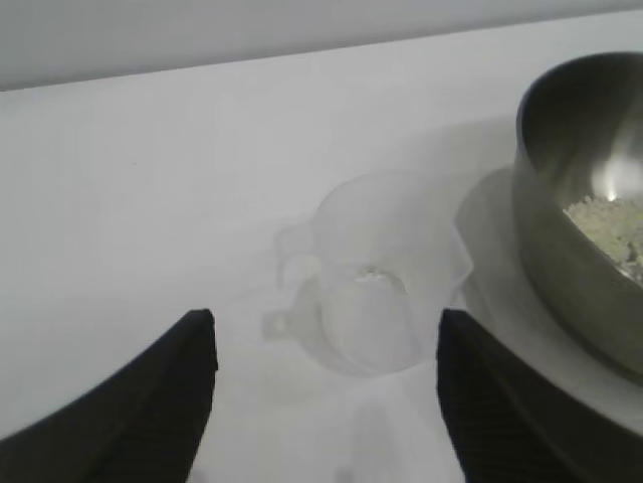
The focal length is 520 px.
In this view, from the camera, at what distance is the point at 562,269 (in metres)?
0.23

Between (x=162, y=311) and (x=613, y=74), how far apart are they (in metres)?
0.29

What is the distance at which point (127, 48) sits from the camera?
16.67 inches

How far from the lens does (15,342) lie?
0.26 metres

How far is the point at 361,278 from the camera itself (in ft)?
0.98

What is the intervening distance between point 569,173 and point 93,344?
294mm

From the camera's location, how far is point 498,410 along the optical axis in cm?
8.6

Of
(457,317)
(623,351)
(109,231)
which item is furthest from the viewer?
(109,231)

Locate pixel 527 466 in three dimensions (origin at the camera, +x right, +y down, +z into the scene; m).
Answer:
(0.028, 0.034, 0.074)

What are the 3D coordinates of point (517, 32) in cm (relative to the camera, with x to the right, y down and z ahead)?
(18.9, -19.4, 52.0)

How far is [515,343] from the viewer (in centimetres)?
27.5

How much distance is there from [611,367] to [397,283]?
11.5 centimetres

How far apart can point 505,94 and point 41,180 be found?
1.178ft

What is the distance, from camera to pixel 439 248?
1.042 ft

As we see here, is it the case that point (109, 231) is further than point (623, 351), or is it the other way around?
point (109, 231)

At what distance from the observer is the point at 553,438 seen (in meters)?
0.07

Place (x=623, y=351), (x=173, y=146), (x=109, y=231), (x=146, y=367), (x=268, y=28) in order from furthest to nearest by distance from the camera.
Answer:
(x=268, y=28) > (x=173, y=146) > (x=109, y=231) > (x=623, y=351) > (x=146, y=367)

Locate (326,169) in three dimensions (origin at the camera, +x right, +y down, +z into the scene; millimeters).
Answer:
(-1, -41, 359)

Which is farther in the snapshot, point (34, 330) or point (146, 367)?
point (34, 330)

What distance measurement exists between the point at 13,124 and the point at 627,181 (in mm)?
417

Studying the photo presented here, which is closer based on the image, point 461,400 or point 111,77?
point 461,400

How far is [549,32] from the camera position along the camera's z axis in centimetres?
52.5

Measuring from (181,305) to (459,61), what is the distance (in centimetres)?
33.8
